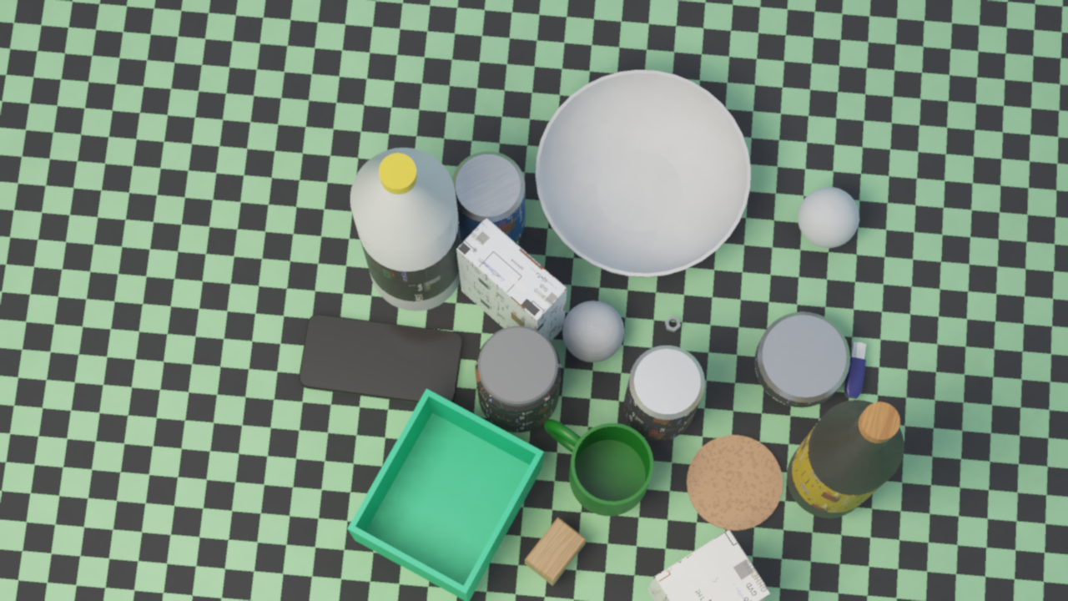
**I need the actual distance from the plug at <855, 371> to the ball at <828, 217>, not the on-screen one.**
Approximately 0.15 m.

**3 m: is the ball at <828, 217> farther than that from the camera?**
nope

**Could you estimate how far the plug at <855, 371> is from the camera?**
1.99 m, roughly.

**Taking 0.89 m as the threshold, is the bottle at <408, 227> beyond it from the camera?**
yep

**If I'm looking through this camera, how far away is pixel <725, 160>?**
It's about 2.01 m away.

**I want to know how far the mug at <606, 466> is from the camera.**
Maybe 1.97 m.

